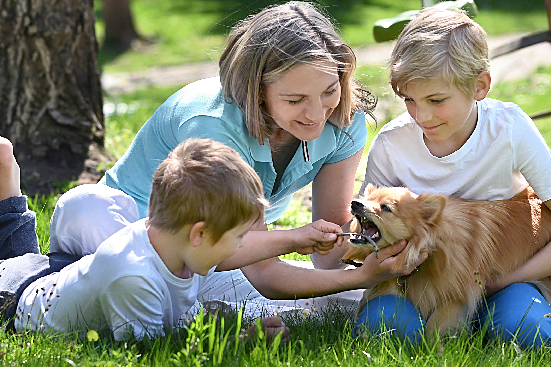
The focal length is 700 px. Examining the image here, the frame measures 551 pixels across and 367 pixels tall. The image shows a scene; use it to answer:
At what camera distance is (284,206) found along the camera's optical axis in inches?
135

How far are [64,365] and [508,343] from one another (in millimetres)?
1624

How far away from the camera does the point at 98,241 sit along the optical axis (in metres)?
2.80

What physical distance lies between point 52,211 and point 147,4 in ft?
47.5

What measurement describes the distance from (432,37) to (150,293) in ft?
4.81

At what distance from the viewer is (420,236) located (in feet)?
8.97

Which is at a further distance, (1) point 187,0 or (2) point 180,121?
(1) point 187,0

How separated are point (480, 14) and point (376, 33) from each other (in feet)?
44.4

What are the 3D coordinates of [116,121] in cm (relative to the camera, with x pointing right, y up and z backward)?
(-131, 51, -570)

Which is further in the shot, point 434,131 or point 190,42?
point 190,42

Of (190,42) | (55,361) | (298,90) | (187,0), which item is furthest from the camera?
(187,0)

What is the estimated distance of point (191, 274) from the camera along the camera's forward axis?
2609mm

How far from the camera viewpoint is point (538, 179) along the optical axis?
2.87 m

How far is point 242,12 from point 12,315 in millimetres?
12739

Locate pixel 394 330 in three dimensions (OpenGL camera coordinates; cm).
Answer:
(45, -56, -272)

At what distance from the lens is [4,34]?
432cm

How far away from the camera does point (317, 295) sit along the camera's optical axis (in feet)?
9.55

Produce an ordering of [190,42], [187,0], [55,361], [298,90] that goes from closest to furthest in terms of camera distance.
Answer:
1. [55,361]
2. [298,90]
3. [190,42]
4. [187,0]

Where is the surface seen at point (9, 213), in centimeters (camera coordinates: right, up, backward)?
(-115, -13, -298)

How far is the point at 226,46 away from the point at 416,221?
41.8 inches

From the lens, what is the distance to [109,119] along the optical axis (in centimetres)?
573

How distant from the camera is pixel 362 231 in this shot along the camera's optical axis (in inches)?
111

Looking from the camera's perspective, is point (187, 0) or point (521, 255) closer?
point (521, 255)
